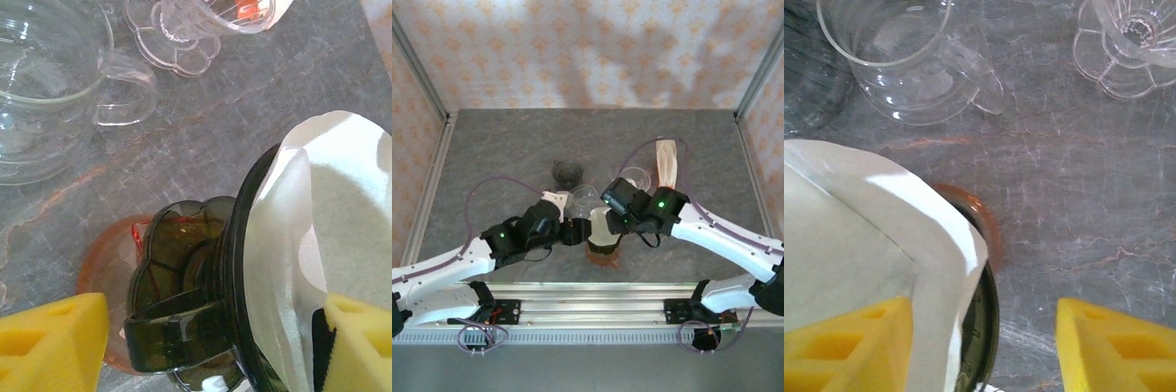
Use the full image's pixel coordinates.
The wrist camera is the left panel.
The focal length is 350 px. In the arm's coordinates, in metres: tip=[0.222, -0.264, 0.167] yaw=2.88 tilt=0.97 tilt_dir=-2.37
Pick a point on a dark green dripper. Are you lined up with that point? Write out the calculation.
Dark green dripper: pixel (186, 320)
Spot straight below the gripper: (203, 308)
Gap right in the image ≈ -0.006 m
Gap up in the image ≈ -0.002 m
Image right, in the arm's axes = (cos(yaw), sin(yaw)) = (cos(2.88), sin(2.88)) = (-0.966, 0.259)
Image up, in the arm's axes = (-sin(yaw), cos(yaw)) = (-0.259, -0.966)
Move = gap right * image right + gap up * image up = -0.006 * (-0.966, 0.259) + (-0.002) * (-0.259, -0.966) = (0.006, 0.000) m
Goal = tip + move = (0.222, -0.264) + (0.006, 0.000) = (0.228, -0.264) m
Distance to move = sqrt(0.006^2 + 0.000^2) = 0.006 m
Lined up (within 0.02 m)? 0.006 < 0.02, so yes
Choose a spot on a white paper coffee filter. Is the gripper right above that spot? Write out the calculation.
White paper coffee filter: pixel (337, 224)
Spot straight below the gripper: (203, 308)
Gap right in the image ≈ 0.074 m
Gap up in the image ≈ 0.033 m
Image right, in the arm's axes = (cos(yaw), sin(yaw)) = (cos(2.88), sin(2.88)) = (-0.966, 0.259)
Image up, in the arm's axes = (-sin(yaw), cos(yaw)) = (-0.259, -0.966)
Move = gap right * image right + gap up * image up = 0.074 * (-0.966, 0.259) + 0.033 * (-0.259, -0.966) = (-0.080, -0.013) m
Goal = tip + move = (0.222, -0.264) + (-0.080, -0.013) = (0.142, -0.277) m
Distance to move = sqrt((-0.080)^2 + (-0.013)^2) = 0.081 m
Lined up (within 0.02 m)? 0.081 >= 0.02, so no
